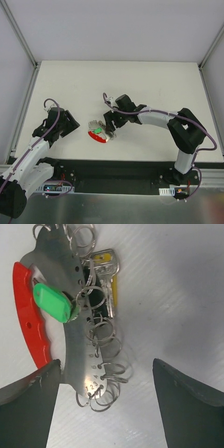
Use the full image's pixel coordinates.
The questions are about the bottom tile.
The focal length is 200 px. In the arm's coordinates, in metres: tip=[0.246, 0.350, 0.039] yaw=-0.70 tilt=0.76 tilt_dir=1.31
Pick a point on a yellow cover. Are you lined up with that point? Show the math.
Yellow cover: pixel (115, 292)
Going straight down, the gripper lands at: (118, 355)
Gap right in the image ≈ -0.003 m
Gap up in the image ≈ 0.053 m
Image right, in the arm's axes = (cos(yaw), sin(yaw)) = (cos(-0.70), sin(-0.70)) = (0.765, -0.644)
Image up, in the arm's axes = (-sin(yaw), cos(yaw)) = (0.644, 0.765)
Move = gap right * image right + gap up * image up = -0.003 * (0.765, -0.644) + 0.053 * (0.644, 0.765) = (0.032, 0.042) m
New position = tip + move = (0.246, 0.350) + (0.032, 0.042) = (0.278, 0.392) m
Length of the move = sqrt(0.032^2 + 0.042^2) = 0.053 m
Lined up (within 0.02 m)? 0.053 >= 0.02, so no
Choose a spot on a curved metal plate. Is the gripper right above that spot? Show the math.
Curved metal plate: pixel (77, 338)
Going straight down, the gripper lands at: (118, 355)
Gap right in the image ≈ -0.034 m
Gap up in the image ≈ 0.014 m
Image right, in the arm's axes = (cos(yaw), sin(yaw)) = (cos(-0.70), sin(-0.70)) = (0.765, -0.644)
Image up, in the arm's axes = (-sin(yaw), cos(yaw)) = (0.644, 0.765)
Move = gap right * image right + gap up * image up = -0.034 * (0.765, -0.644) + 0.014 * (0.644, 0.765) = (-0.017, 0.033) m
New position = tip + move = (0.246, 0.350) + (-0.017, 0.033) = (0.229, 0.383) m
Length of the move = sqrt((-0.017)^2 + 0.033^2) = 0.037 m
Lined up (within 0.02 m)? 0.037 >= 0.02, so no
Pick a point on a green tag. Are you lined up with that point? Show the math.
Green tag: pixel (52, 302)
Going straight down, the gripper lands at: (118, 355)
Gap right in the image ≈ -0.054 m
Gap up in the image ≈ 0.044 m
Image right, in the arm's axes = (cos(yaw), sin(yaw)) = (cos(-0.70), sin(-0.70)) = (0.765, -0.644)
Image up, in the arm's axes = (-sin(yaw), cos(yaw)) = (0.644, 0.765)
Move = gap right * image right + gap up * image up = -0.054 * (0.765, -0.644) + 0.044 * (0.644, 0.765) = (-0.013, 0.068) m
New position = tip + move = (0.246, 0.350) + (-0.013, 0.068) = (0.233, 0.418) m
Length of the move = sqrt((-0.013)^2 + 0.068^2) = 0.069 m
Lined up (within 0.02 m)? 0.069 >= 0.02, so no
